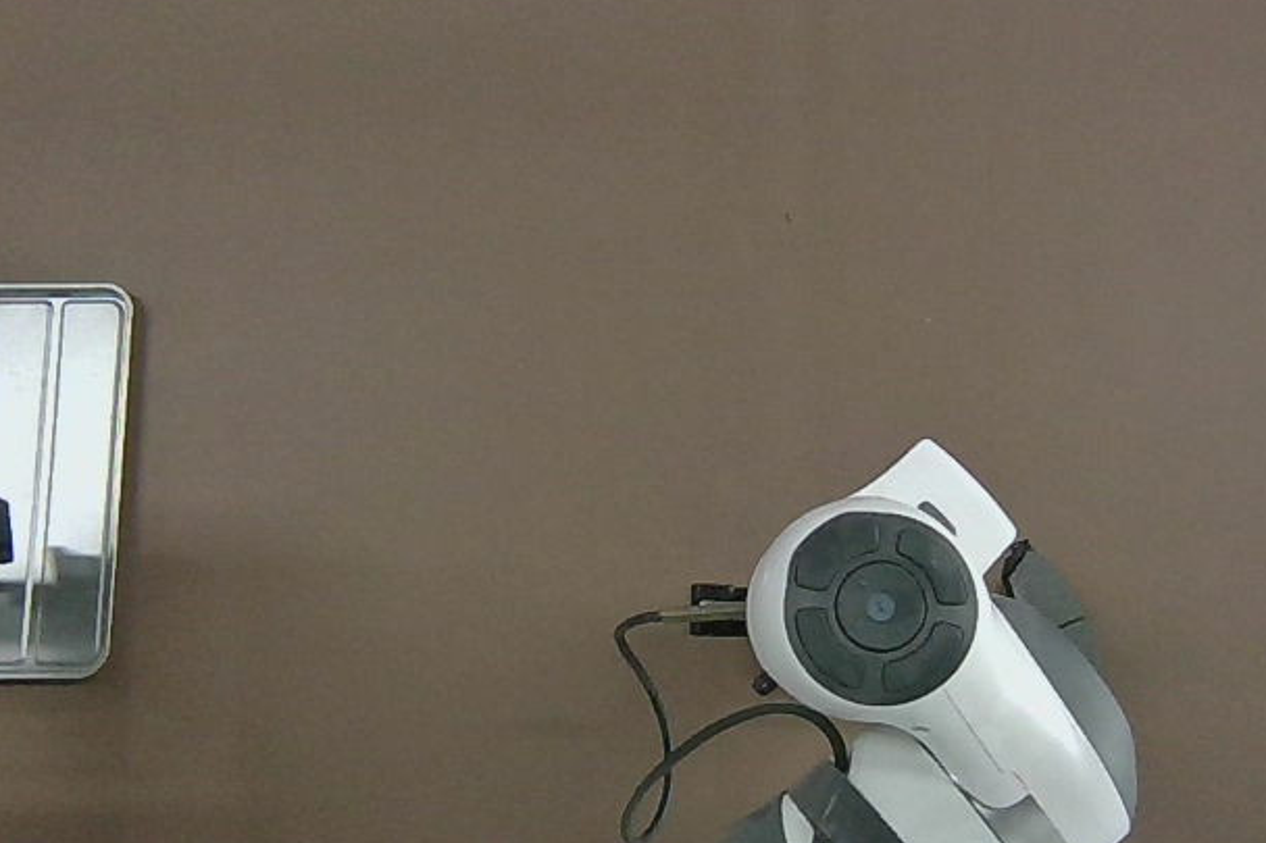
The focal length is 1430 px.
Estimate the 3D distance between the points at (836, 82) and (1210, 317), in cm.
28.2
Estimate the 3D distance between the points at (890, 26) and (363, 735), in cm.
55.5
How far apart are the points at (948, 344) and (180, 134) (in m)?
0.502
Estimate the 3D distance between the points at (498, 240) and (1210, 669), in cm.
51.4
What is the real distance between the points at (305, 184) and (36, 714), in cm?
36.1
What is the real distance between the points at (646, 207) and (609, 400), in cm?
12.6
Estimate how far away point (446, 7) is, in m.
0.923
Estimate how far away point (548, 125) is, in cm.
90.8
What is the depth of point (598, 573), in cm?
87.2
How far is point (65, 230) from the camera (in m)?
0.895
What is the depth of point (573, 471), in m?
0.883
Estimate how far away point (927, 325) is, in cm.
89.5
